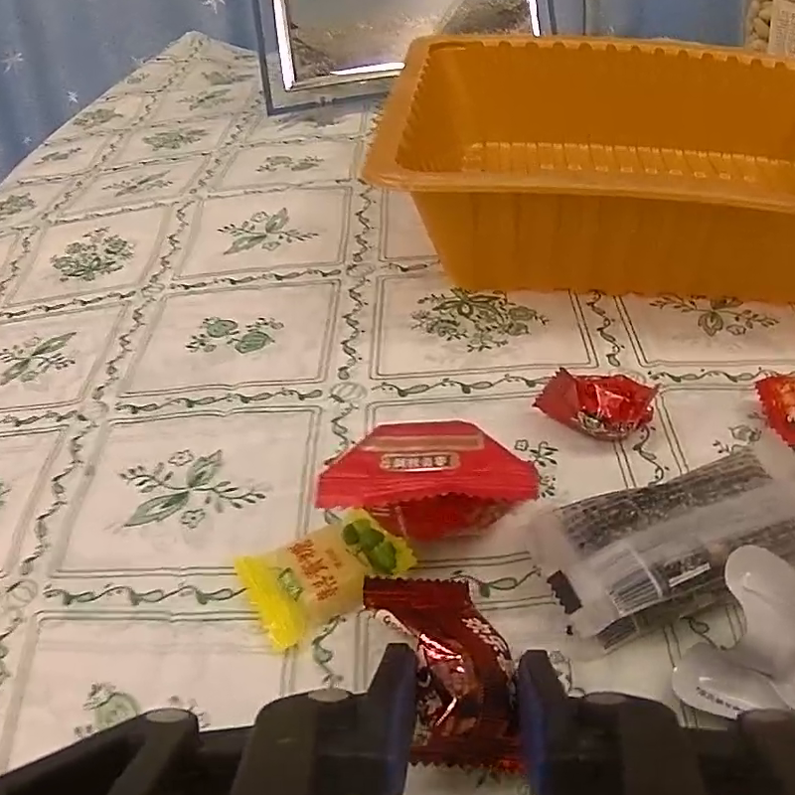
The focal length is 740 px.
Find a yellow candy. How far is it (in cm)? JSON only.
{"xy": [303, 584], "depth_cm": 19.2}
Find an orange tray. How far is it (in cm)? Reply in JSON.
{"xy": [585, 190], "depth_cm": 23.8}
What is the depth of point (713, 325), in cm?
28.9
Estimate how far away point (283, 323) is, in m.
0.295
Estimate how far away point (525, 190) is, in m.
0.239
